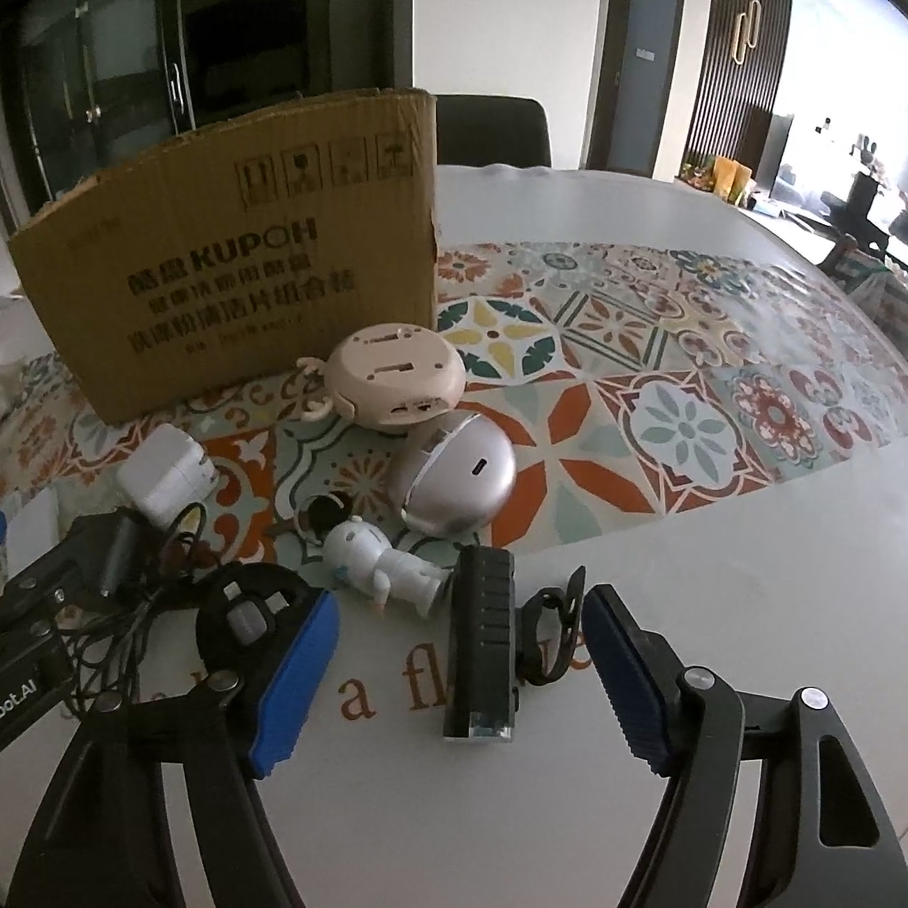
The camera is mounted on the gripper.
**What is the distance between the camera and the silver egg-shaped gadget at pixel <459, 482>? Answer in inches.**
6.7

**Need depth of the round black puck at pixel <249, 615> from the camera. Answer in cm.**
13.7

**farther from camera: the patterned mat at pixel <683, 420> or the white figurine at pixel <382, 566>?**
patterned mat

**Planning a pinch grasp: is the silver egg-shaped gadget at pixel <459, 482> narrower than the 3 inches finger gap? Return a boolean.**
True

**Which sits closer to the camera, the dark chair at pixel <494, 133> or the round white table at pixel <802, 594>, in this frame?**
round white table

